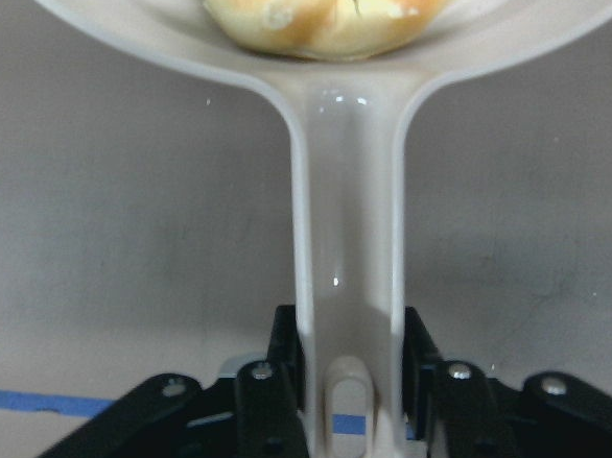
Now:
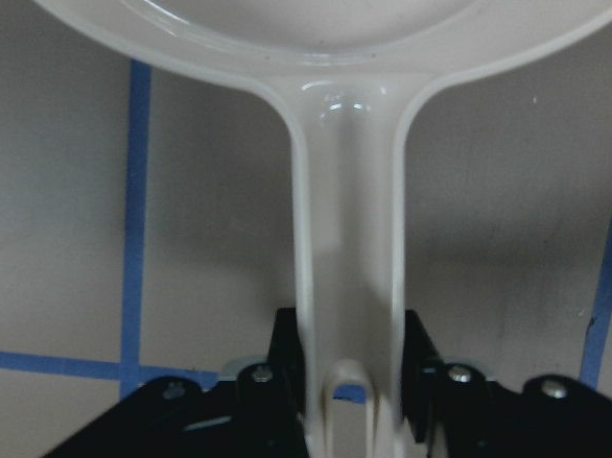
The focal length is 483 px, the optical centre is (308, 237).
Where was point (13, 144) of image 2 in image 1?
out of view
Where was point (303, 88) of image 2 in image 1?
moved
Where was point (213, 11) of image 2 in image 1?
out of view
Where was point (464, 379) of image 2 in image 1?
on the gripper
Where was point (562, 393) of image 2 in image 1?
on the gripper
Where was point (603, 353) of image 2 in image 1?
hidden
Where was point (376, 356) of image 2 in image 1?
moved
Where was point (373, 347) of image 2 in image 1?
moved
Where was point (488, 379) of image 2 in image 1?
on the gripper
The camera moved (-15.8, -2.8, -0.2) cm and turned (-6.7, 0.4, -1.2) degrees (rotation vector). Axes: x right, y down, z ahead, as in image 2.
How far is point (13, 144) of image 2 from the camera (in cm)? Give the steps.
In image 1: out of view, so can't triangulate
Depth ≈ 23.7 cm
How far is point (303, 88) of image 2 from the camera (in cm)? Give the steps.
In image 1: it moved, so can't triangulate
Depth ≈ 14.6 cm
